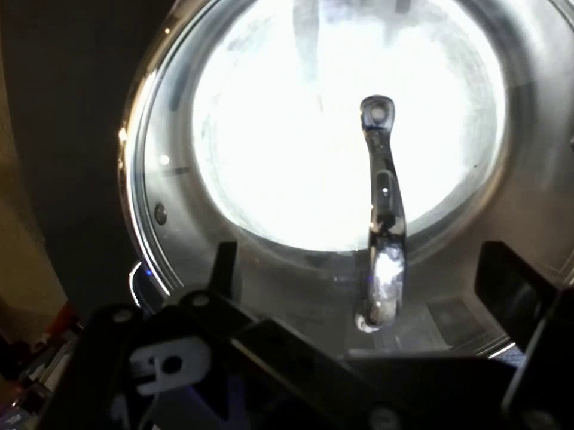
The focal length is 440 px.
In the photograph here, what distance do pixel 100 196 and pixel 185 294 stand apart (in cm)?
26.8

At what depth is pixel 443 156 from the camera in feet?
1.069

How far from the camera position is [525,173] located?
0.971 feet

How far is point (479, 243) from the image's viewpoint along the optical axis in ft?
1.062

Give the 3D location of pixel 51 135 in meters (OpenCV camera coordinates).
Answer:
(-0.180, -0.061, 0.331)

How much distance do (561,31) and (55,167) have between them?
342 millimetres

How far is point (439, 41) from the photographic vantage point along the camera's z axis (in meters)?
0.293

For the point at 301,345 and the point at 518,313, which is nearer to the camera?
the point at 301,345

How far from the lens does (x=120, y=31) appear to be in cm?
29.9

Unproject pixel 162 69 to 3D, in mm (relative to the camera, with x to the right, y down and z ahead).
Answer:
(-58, -68, 205)

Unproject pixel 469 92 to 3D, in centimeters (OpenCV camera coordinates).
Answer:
(12.5, -8.4, 30.5)

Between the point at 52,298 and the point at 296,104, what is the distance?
1339 mm

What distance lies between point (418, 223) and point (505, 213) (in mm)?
64

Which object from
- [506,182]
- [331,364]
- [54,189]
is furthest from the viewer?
[54,189]

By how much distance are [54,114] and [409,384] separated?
1.072 ft

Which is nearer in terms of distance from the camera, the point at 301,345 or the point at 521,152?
the point at 301,345

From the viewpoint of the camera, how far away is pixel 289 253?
0.364 metres

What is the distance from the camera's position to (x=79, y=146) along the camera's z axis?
0.334m

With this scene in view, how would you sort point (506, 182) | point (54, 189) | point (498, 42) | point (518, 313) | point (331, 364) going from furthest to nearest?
point (54, 189) → point (506, 182) → point (498, 42) → point (518, 313) → point (331, 364)

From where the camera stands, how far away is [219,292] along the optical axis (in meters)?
0.124

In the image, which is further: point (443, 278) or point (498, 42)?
point (443, 278)

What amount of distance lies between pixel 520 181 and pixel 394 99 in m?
0.101

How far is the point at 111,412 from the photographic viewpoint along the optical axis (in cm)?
7.9
